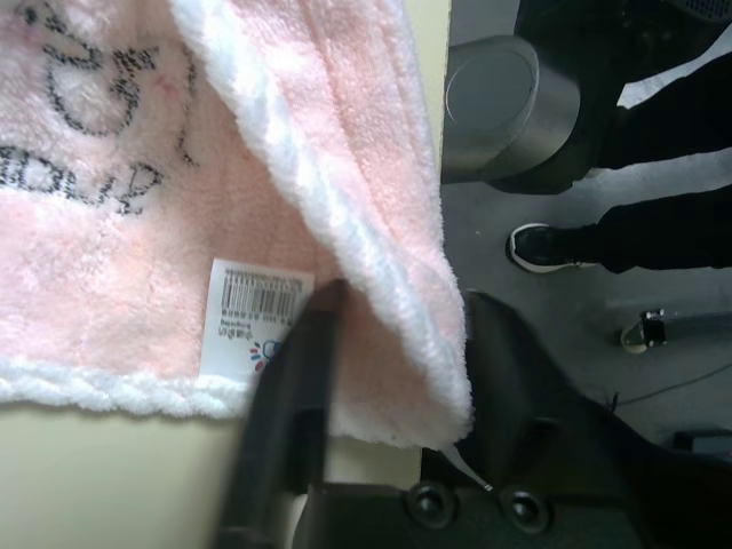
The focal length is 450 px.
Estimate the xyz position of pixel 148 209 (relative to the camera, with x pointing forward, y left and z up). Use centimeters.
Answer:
(13.9, 6.7, 2.1)

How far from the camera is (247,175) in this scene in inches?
5.38

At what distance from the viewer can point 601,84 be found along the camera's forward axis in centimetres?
29.2

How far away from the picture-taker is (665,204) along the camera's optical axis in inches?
30.76

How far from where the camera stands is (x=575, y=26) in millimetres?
288

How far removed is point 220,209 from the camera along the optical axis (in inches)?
5.48

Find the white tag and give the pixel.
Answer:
(255, 313)

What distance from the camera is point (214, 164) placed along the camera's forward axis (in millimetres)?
138

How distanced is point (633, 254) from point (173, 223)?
893mm

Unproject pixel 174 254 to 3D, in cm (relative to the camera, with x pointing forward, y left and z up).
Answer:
(13.9, 5.9, 0.7)

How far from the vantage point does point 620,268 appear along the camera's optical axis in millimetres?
897

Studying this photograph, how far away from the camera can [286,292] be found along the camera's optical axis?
0.140 m
